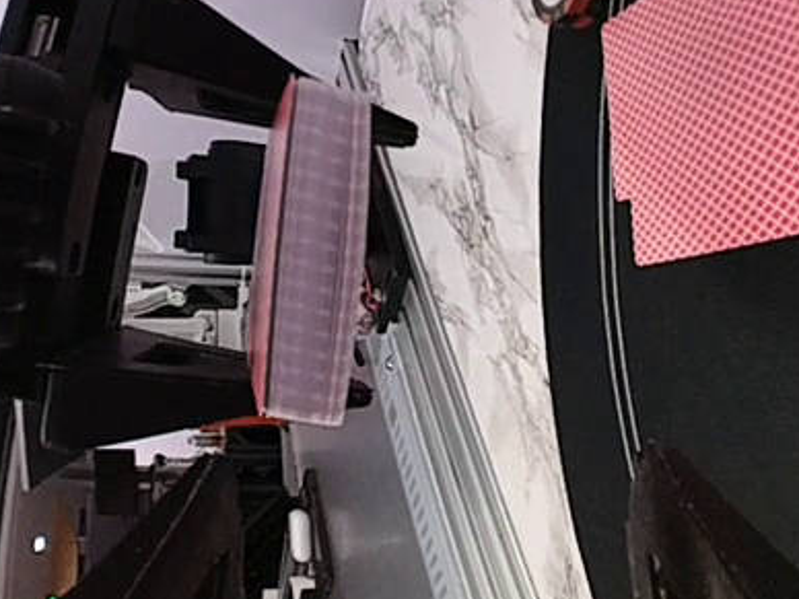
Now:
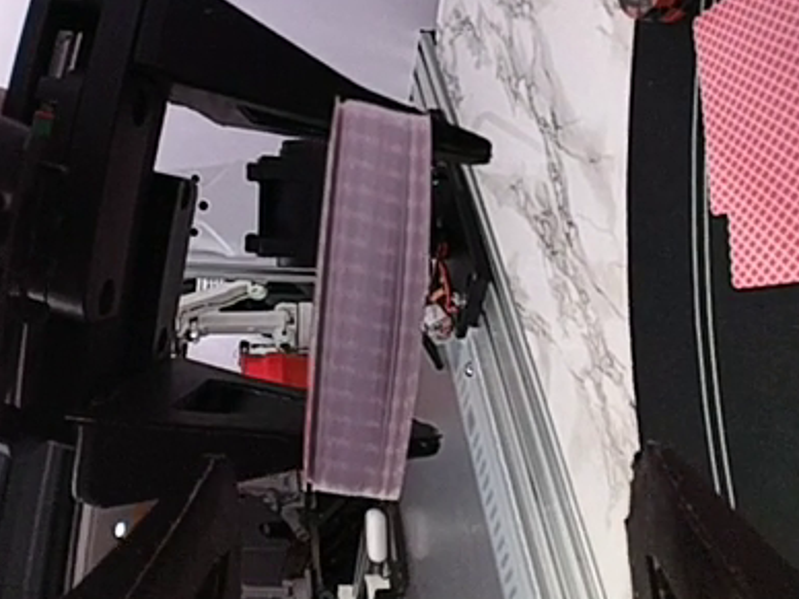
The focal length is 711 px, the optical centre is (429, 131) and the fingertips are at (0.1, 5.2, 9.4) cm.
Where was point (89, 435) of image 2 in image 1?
[59, 380]
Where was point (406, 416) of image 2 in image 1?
[346, 371]
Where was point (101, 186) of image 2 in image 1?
[77, 152]
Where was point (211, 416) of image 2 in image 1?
[167, 367]
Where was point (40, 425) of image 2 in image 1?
[9, 374]
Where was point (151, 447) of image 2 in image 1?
[111, 388]
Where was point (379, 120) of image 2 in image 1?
[328, 93]
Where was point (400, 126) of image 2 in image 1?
[344, 99]
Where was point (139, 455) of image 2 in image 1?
[99, 395]
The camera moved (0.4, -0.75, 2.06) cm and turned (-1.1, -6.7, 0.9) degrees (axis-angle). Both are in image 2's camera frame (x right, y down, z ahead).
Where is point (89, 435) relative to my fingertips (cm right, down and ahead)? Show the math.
In image 1: (59, 380)
Lens distortion: too large to triangulate
Estimated depth ≈ 11.7 cm
Right of the camera ≈ -6.5 cm
Down from the camera ≈ 5.8 cm
From the fingertips = (right, down, depth) - fingertips = (-6.5, 5.8, 11.7) - (0.1, 5.2, 9.4) = (-6.6, 0.6, 2.3) cm
Would the fingertips close on that exact spot? no
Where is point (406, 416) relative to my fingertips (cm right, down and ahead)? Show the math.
In image 1: (346, 371)
Lens distortion: too large to triangulate
Estimated depth ≈ 10.3 cm
Right of the camera ≈ -0.4 cm
Down from the camera ≈ 4.4 cm
From the fingertips = (right, down, depth) - fingertips = (-0.4, 4.4, 10.3) - (0.1, 5.2, 9.4) = (-0.5, -0.8, 0.9) cm
Would the fingertips close on that exact spot? maybe
